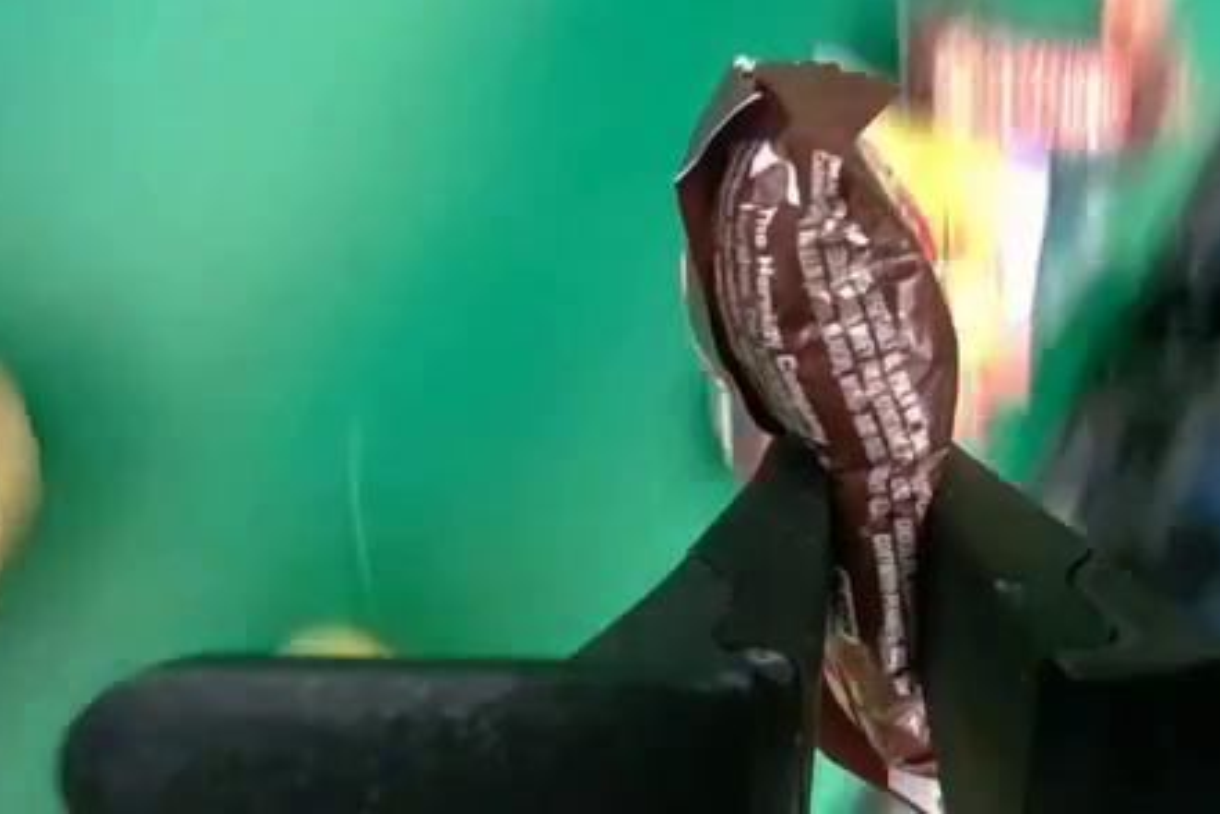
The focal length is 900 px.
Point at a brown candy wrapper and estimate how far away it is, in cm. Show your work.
Pixel: (823, 311)
Edge pixels: (762, 65), (932, 751)
Size in the image = sqrt((932 - 762)**2 + (751 - 65)**2) = 707 px
True size ~ 7.1 cm
Distance = focal length * true size / size in the image = 900 * 7.1 / 707 = 9.0 cm
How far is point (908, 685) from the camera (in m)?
0.088
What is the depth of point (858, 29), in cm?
27.0
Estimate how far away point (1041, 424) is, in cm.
30.1
